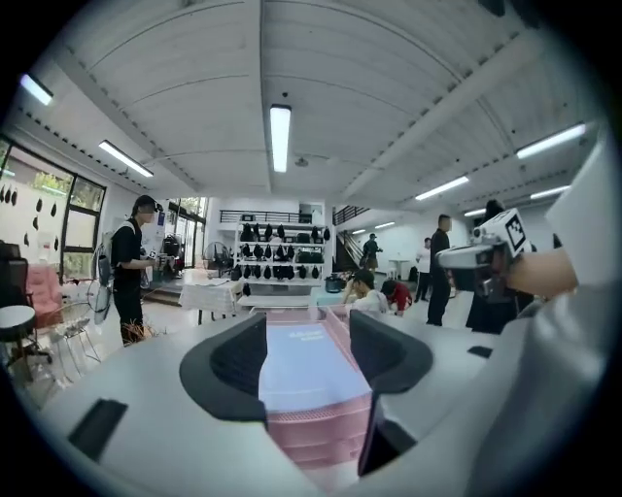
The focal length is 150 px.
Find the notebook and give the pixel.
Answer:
(306,365)

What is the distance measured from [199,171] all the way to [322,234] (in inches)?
117.58

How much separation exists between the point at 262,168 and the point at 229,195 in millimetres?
1357

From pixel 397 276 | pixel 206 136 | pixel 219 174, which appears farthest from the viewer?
pixel 397 276

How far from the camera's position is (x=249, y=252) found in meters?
2.758

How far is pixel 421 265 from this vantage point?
3.227 m

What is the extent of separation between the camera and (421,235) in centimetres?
447.7

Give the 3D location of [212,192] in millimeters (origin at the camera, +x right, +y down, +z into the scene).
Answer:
(-2457, -1323, 3203)

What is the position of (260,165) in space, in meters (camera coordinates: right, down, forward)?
(-0.909, -1.495, 2.485)

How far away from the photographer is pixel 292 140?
6.154 ft

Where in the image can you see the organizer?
(316,437)

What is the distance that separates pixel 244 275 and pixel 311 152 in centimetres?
254.1

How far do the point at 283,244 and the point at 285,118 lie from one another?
218.5cm

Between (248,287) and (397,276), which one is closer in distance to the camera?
(248,287)

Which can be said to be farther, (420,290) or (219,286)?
(420,290)

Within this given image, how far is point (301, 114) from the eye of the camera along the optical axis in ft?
4.600

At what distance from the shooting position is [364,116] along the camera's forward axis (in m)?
1.379

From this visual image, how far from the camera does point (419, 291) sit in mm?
3191

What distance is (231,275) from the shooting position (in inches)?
88.34
